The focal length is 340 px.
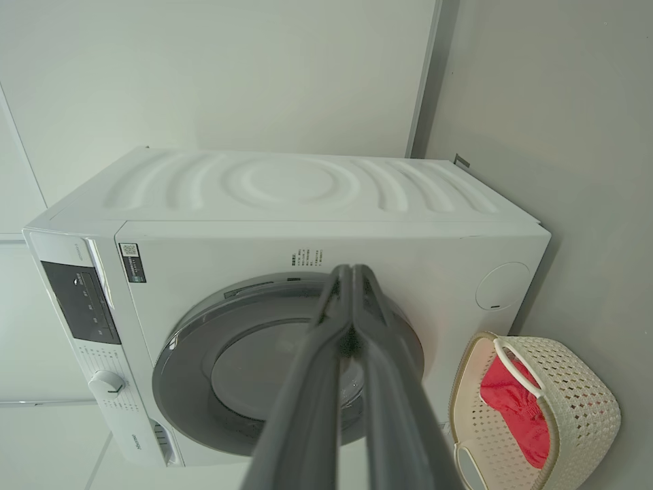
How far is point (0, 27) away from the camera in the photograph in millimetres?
793

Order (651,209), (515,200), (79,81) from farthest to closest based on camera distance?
(79,81), (515,200), (651,209)

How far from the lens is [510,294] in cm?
53.3

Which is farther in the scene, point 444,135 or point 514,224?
point 444,135

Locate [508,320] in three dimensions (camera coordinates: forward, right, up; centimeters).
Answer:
(55.8, 31.7, -13.2)

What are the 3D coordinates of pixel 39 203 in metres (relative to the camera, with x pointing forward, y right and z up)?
(0.983, -0.832, 0.119)

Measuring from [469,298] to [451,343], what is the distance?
96mm

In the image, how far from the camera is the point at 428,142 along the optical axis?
1.07m

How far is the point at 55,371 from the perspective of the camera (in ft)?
4.12

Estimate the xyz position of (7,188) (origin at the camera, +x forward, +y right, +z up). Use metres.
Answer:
(0.950, -0.895, 0.160)

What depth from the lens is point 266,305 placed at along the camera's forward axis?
48.3 centimetres

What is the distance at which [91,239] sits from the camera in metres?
0.46

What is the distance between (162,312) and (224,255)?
140mm

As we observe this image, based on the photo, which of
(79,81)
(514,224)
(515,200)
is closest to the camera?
(514,224)

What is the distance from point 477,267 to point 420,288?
9.4 centimetres

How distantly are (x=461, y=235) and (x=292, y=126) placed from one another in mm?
613

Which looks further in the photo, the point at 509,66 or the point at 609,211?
the point at 509,66

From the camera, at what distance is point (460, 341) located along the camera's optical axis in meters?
0.57

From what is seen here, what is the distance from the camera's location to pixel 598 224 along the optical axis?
0.46 meters

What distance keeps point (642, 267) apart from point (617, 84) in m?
0.26

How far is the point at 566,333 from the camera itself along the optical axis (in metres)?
0.49

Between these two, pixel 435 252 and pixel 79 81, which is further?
pixel 79 81

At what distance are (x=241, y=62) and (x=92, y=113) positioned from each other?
1.354 ft
